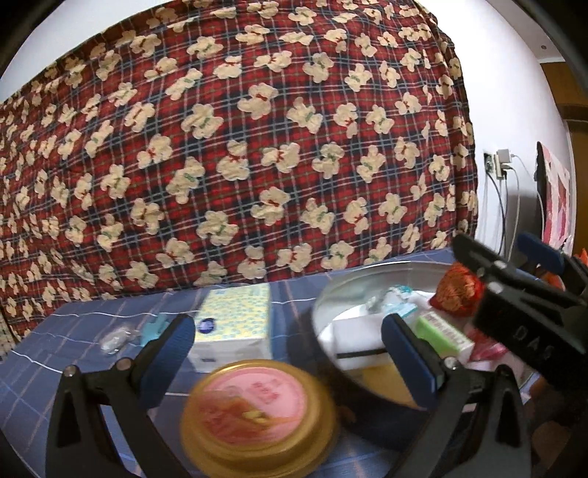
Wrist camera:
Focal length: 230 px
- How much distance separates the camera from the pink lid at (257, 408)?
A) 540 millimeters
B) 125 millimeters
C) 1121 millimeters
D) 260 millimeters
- B
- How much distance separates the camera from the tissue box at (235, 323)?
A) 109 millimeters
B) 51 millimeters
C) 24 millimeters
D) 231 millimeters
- D
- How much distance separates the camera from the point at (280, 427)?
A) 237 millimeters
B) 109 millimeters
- B
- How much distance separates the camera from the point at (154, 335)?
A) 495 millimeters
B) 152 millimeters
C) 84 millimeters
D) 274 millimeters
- D
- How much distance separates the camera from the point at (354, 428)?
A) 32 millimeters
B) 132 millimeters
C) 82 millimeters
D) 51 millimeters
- B
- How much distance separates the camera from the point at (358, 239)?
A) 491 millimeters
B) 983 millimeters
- A
